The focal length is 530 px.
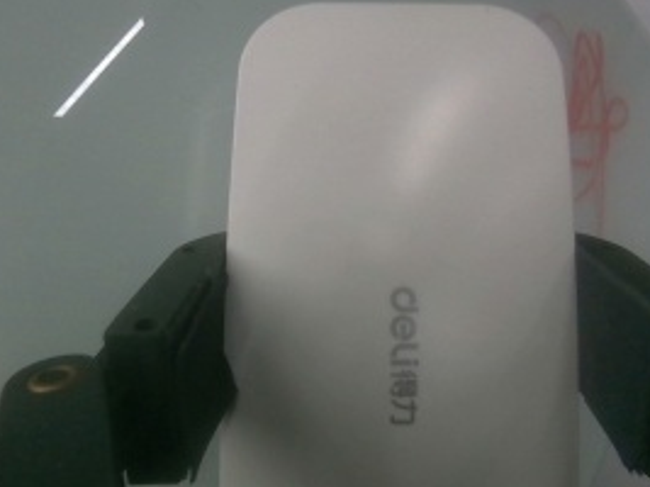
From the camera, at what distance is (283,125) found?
8.6 cm

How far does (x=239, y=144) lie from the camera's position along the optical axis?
0.087 meters

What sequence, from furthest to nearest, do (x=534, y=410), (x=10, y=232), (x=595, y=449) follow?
(x=595, y=449) → (x=10, y=232) → (x=534, y=410)

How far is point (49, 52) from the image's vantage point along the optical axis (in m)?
0.104

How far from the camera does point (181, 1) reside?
115 millimetres

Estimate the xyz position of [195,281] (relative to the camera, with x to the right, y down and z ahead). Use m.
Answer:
(-0.019, 0.006, 0.079)

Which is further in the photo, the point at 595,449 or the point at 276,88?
the point at 595,449

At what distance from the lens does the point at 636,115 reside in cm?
18.4

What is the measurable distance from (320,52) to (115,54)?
47 mm

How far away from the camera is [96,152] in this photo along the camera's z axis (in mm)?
107

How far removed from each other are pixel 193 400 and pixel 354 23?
2.58 inches

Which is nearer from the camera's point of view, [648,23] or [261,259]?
[261,259]

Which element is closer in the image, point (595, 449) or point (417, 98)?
point (417, 98)

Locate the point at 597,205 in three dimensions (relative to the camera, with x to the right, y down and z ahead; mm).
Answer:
(90, -13, 171)

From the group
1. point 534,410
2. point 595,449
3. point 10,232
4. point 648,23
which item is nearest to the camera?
point 534,410

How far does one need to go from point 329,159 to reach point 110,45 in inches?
2.28

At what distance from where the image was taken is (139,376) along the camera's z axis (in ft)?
0.220

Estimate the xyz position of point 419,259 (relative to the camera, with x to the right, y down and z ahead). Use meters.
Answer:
(0.014, 0.002, 0.080)

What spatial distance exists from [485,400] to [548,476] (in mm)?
16

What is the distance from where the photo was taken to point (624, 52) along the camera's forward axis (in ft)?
0.599

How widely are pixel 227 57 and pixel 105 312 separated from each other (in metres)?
0.061

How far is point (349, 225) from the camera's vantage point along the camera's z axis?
8.1cm

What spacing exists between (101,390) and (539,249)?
6.5 cm
